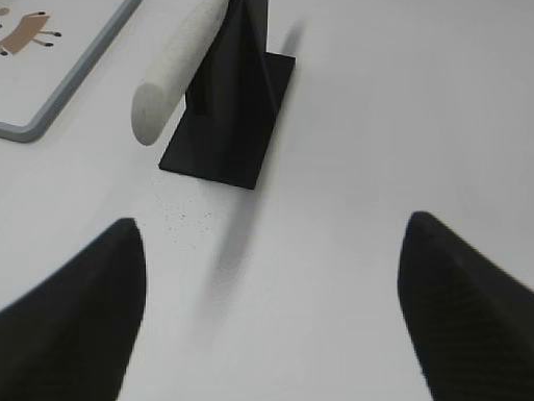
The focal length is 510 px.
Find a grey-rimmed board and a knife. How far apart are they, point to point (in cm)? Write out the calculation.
Grey-rimmed board: at (9, 82), depth ≈ 44.2 cm
Knife: at (171, 72), depth ≈ 26.2 cm
Difference across the image ≈ 17.7 cm
Depth difference = 44.2 - 26.2 = 18.0 cm
Total distance = √(difference across the image² + depth difference²) = √(17.7² + 18.0²) = 25.2 cm
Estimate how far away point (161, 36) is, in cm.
50.2
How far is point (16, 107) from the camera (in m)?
0.425
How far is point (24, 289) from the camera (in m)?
0.336
